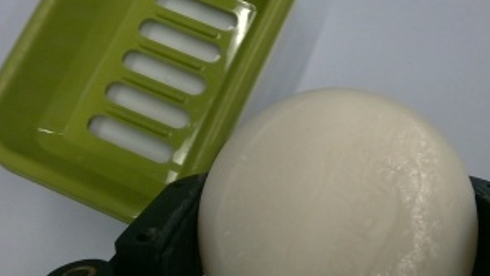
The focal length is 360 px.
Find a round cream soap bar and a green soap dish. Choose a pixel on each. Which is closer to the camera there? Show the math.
Round cream soap bar: at (339, 216), depth ≈ 7.5 cm
Green soap dish: at (122, 87), depth ≈ 17.1 cm
Comparison: 7.5 < 17.1
Closer to the camera: round cream soap bar
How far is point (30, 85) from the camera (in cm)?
15.1
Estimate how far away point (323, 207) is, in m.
0.076
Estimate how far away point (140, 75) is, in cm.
17.0
